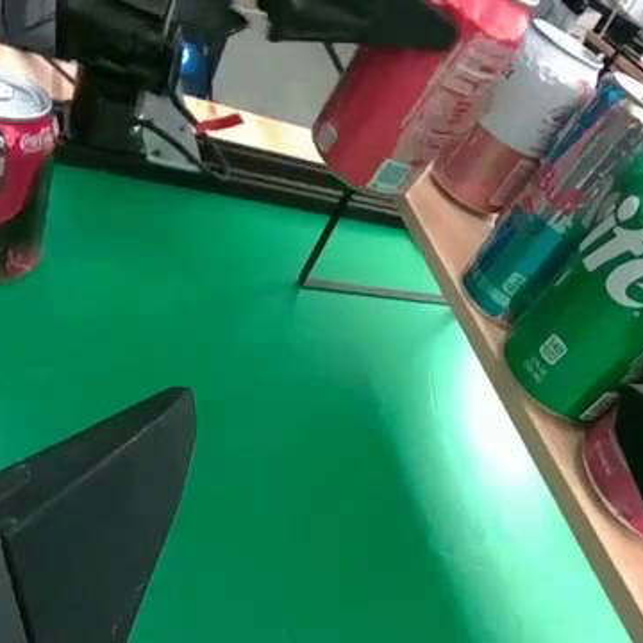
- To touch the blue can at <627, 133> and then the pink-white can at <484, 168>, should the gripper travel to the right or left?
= left
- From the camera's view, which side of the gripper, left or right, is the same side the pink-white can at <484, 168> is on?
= right
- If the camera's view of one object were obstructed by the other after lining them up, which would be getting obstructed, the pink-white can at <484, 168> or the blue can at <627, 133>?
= the pink-white can
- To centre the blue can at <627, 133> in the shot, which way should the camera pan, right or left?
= right
